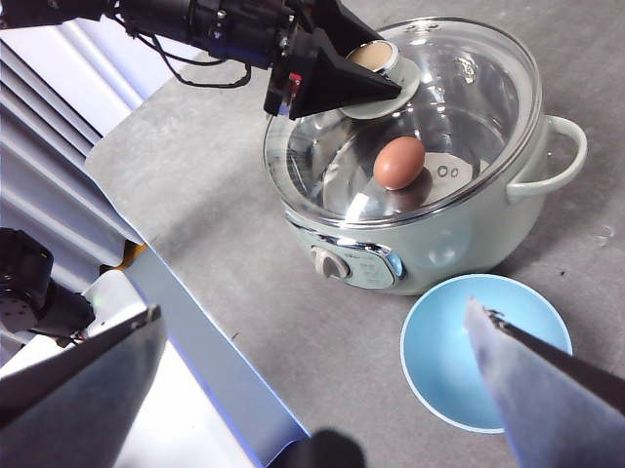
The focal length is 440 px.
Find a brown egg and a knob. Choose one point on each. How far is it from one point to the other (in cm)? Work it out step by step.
Brown egg: at (400, 160), depth ≈ 41.5 cm
Knob: at (328, 263), depth ≈ 37.5 cm
Gap in the image plane ≈ 11.7 cm
Depth gap = 41.5 − 37.5 = 4.0 cm
Distance = √(gap in the image plane² + depth gap²) = √(11.7² + 4.0²) = 12.4 cm
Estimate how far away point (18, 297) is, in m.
0.467
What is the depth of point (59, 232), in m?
1.535
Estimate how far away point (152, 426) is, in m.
0.458
